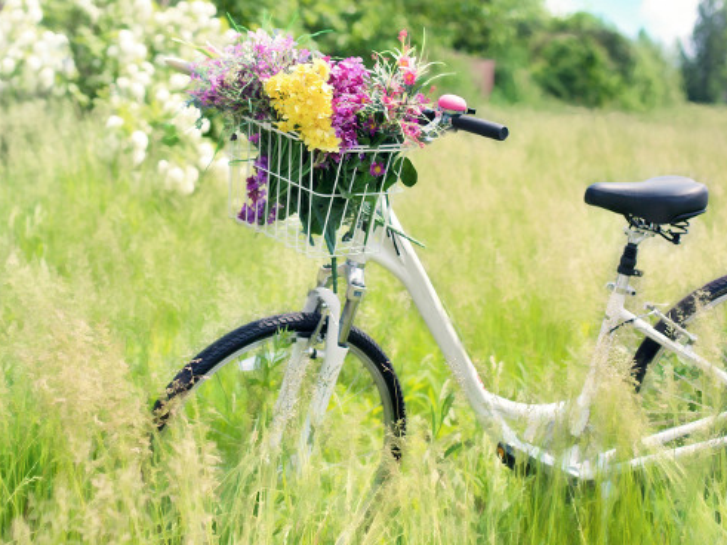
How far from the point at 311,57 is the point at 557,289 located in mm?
2045

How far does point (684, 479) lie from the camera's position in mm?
2316

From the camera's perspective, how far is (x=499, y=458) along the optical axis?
258cm

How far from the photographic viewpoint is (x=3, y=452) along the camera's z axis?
2.15m

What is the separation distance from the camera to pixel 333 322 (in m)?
2.23

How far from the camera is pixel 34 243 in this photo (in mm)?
4146

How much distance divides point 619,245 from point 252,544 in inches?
119

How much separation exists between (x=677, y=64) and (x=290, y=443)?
18.5m

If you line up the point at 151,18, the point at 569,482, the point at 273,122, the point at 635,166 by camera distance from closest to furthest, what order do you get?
1. the point at 273,122
2. the point at 569,482
3. the point at 151,18
4. the point at 635,166

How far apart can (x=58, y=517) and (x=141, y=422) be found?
0.28 metres

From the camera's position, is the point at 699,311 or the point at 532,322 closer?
the point at 699,311

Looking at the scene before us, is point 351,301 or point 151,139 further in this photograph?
point 151,139

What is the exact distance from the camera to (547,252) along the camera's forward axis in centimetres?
417

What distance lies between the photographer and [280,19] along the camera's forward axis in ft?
25.8

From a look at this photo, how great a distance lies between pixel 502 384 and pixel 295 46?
5.49ft

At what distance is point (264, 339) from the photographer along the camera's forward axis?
87.0 inches

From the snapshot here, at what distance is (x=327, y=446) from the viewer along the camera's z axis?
2.23 metres

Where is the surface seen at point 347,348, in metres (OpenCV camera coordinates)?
(-0.04, 0.20, 2.28)

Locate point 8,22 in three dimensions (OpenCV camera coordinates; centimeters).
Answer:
(-232, -163, 563)

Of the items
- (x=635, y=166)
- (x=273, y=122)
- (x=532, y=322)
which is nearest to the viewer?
(x=273, y=122)

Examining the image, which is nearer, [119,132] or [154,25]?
[119,132]

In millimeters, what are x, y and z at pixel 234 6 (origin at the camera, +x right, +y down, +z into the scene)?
(-1154, -2381, 7839)

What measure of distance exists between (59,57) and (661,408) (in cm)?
461
